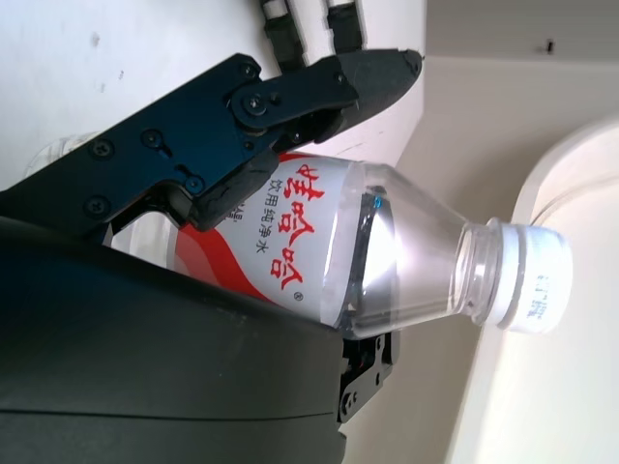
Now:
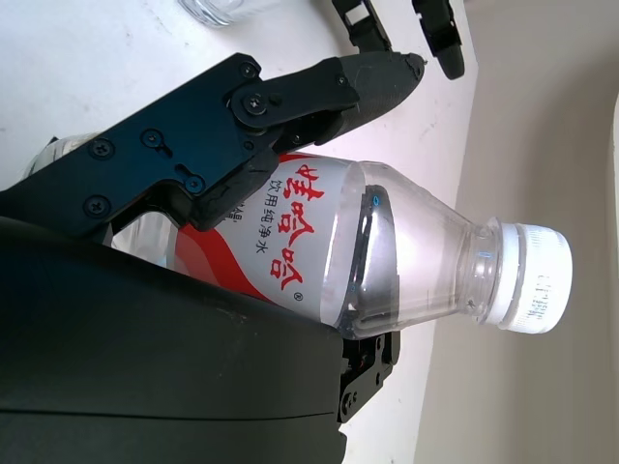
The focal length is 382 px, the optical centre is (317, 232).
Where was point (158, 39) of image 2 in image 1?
out of view
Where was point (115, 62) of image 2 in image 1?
out of view
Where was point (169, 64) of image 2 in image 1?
out of view
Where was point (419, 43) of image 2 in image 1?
hidden
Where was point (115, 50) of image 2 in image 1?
out of view
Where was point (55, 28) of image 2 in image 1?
out of view
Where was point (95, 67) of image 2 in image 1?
out of view
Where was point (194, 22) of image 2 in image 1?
out of view
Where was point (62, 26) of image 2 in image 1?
out of view
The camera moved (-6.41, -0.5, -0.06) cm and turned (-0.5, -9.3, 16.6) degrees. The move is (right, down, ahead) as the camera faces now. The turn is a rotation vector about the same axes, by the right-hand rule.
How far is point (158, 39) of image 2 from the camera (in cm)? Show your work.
Match in image 1: out of view, so can't triangulate
Depth by eye ≈ 20.0 cm
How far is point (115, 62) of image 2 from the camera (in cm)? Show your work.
Match in image 1: out of view, so can't triangulate
Depth by eye ≈ 18.1 cm
